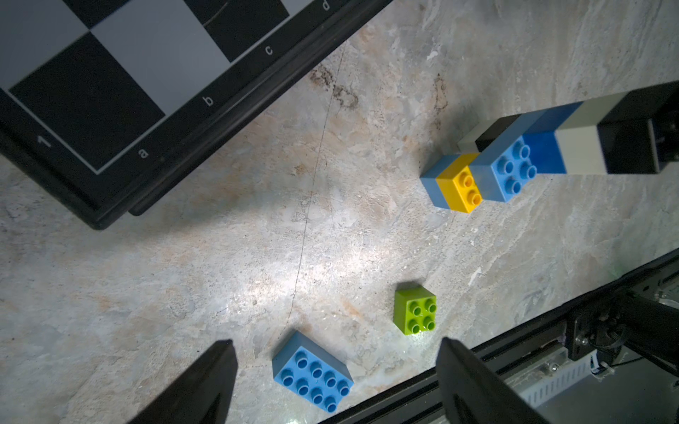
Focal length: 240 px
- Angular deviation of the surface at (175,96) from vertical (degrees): 90
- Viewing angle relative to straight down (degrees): 21
